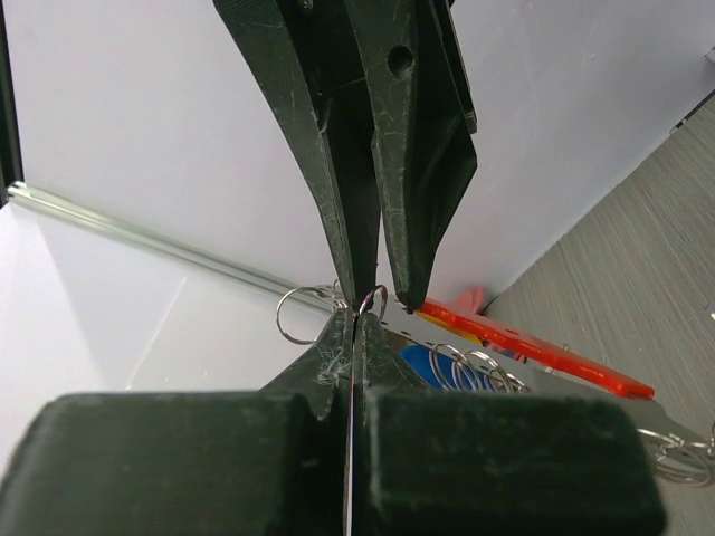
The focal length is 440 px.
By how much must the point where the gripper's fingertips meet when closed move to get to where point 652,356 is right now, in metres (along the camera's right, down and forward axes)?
(0.342, 0.083, 0.349)

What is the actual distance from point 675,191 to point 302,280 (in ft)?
2.21

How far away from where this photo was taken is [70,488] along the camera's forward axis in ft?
0.10

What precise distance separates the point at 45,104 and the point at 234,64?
341 millimetres

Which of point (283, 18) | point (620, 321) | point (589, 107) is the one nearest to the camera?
point (283, 18)

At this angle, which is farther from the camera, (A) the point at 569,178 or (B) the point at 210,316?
(B) the point at 210,316

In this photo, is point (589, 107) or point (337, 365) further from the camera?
point (589, 107)

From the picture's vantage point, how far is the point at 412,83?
0.448 ft

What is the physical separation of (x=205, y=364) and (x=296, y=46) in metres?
0.74

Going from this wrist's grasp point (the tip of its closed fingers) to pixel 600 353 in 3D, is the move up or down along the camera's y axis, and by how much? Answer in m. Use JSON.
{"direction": "down", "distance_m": 0.092}

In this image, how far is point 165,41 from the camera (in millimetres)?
632

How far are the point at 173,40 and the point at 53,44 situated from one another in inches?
7.44

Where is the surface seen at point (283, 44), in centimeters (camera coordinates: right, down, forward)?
(-2.5, -7.5, 14.4)

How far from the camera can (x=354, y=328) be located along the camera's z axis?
0.13 meters

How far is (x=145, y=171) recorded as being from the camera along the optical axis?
79.0cm

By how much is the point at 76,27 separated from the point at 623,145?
83.7cm

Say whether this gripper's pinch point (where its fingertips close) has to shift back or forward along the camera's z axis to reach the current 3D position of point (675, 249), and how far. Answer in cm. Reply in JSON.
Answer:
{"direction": "forward", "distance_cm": 37.2}

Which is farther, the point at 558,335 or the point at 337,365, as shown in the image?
the point at 558,335

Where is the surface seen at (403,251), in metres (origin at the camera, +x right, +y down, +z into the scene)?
(0.015, -0.006, 0.143)

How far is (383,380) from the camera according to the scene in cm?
8.7

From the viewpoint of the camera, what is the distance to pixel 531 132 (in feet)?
2.21

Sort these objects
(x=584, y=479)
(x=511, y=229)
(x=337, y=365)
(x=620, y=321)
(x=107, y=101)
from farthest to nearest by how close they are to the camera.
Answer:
(x=511, y=229)
(x=107, y=101)
(x=620, y=321)
(x=337, y=365)
(x=584, y=479)

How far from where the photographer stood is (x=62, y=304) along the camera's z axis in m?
0.76

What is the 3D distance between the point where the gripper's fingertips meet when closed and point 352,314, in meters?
0.006

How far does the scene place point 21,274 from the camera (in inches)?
29.80

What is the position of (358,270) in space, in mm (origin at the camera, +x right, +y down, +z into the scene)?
(0, 0, 156)

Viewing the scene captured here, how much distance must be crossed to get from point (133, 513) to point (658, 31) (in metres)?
0.75
